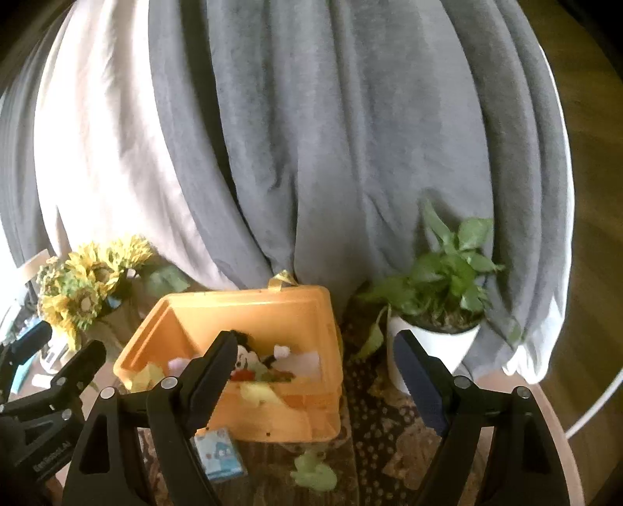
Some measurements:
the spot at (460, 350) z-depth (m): 0.256
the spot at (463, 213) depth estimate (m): 0.275
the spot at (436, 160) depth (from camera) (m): 0.263
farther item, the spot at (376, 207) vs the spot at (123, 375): spot at (376, 207)
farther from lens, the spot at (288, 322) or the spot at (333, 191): spot at (288, 322)
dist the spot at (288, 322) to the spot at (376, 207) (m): 0.248
